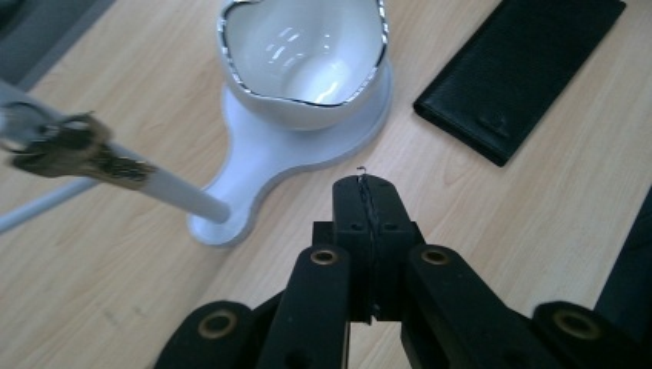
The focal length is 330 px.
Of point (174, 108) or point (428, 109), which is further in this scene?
point (174, 108)

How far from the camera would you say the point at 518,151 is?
11.10 inches

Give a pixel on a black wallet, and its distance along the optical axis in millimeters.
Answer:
(525, 73), 290 millimeters

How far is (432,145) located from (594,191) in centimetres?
12.9

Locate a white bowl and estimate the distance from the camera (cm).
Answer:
(303, 57), 32.4 cm

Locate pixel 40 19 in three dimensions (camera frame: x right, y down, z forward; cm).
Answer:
(-112.9, -65.5, 131.2)

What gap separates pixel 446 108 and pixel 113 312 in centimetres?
34.4

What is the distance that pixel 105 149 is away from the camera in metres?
0.151

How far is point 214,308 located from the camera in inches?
2.38

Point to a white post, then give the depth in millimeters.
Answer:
(174, 191), 221 millimeters

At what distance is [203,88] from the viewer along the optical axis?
35.7 centimetres

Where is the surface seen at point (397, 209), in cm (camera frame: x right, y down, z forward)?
(1.9, 0.7, 8.8)

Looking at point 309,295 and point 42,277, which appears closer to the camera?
point 309,295

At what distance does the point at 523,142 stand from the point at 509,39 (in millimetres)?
98

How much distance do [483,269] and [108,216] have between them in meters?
0.344

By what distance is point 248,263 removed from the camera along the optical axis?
288 mm

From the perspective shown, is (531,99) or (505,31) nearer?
(531,99)

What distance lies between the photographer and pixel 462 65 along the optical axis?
29.9 cm

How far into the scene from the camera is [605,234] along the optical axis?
0.252 m

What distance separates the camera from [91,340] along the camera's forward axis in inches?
11.36

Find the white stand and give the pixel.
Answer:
(265, 163)
